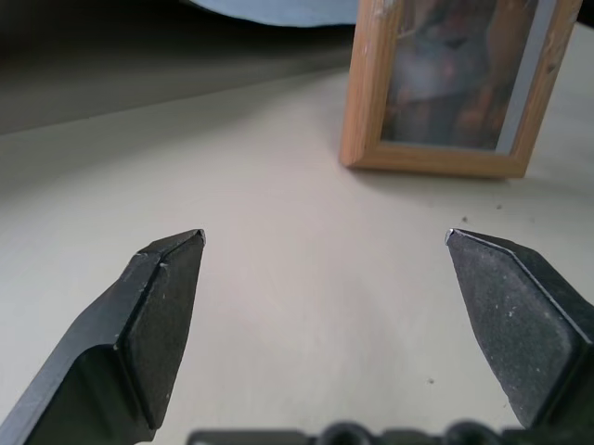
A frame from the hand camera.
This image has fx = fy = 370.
Question: quick q: point (x=523, y=375) under 9 cm from the cam? Reply YES or NO.
Answer: YES

Question: What's nearer the camera in this picture, point (x=587, y=308) or point (x=281, y=339)?
Answer: point (x=587, y=308)

Question: depth of point (x=316, y=301)
I need it in centimeters. Leave out the unit.
Answer: 15.8

Question: For this image, determine the depth of point (x=315, y=356). I need it in centimeters. Leave out the unit.
Answer: 14.2

Question: Report the point-to-point distance between point (x=587, y=308) and point (x=316, y=301). I need it in centimeters. Leave out the unit.
Answer: 10.6

Question: Where along the depth axis is point (x=399, y=325), counting from the camera, in centimeters? Leave out the unit.
Answer: 15.6

Question: What is the distance between the camera and point (x=272, y=291), in centimeters? Leave out the unit.
Answer: 15.8

